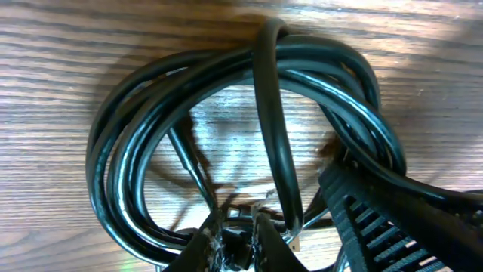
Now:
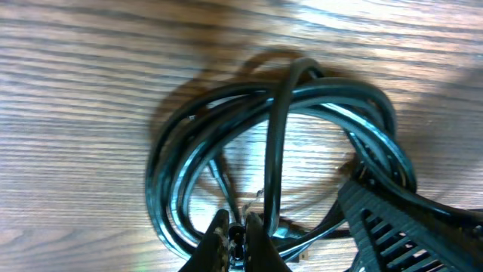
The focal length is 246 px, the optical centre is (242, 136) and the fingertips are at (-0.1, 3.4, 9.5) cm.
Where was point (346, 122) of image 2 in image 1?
[318, 93]
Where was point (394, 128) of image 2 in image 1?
[377, 100]
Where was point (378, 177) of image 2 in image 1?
[360, 158]
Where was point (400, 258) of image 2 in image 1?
[389, 250]
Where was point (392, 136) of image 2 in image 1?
[375, 109]
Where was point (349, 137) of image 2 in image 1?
[325, 112]
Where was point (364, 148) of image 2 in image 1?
[342, 125]
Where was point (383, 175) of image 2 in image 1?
[365, 156]
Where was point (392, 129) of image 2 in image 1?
[374, 101]
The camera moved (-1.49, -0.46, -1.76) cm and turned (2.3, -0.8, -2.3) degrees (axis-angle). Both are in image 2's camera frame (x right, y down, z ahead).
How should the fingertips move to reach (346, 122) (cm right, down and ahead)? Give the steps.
In image 1: (318, 93)
Lens distortion: small
With the camera's turn undone = (318, 93) rotated by (-2.3, 0.8, 2.3) degrees = (323, 106)
Shift in x = 323 - 346 = -23 px
Pixels from centre = 323 - 242 = 81 px
Depth = (focal length * move right - pixels from centre * move ahead) / shift = (246 * (-1.49) - 81 * (-1.76)) / (-23) = (-366.54 - (-142.56)) / (-23) = -223.98 / (-23) = 9.7 cm
Right of the camera = (x - centre x) * depth / focal length = (346 - 242) * 9.7 / 246 = 4.1 cm
Down from the camera = (y - centre y) * depth / focal length = (122 - 136) * 9.7 / 246 = -0.6 cm
From the fingertips = (right, down, depth) - fingertips = (4.1, -0.6, 9.7) - (-0.1, 3.4, 9.5) = (4.2, -4.0, 0.2) cm
Between the fingers? no
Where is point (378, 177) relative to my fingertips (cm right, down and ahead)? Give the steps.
In image 1: (360, 158)
Lens distortion: small, but the point shifts too little to triangulate reliably
Estimated depth ~ 11.2 cm
Right of the camera = (x - centre x) * depth / focal length = (378 - 242) * 11.2 / 246 = 6.2 cm
Down from the camera = (y - centre y) * depth / focal length = (177 - 136) * 11.2 / 246 = 1.9 cm
From the fingertips = (right, down, depth) - fingertips = (6.2, 1.9, 11.2) - (-0.1, 3.4, 9.5) = (6.3, -1.5, 1.7) cm
Between the fingers? no
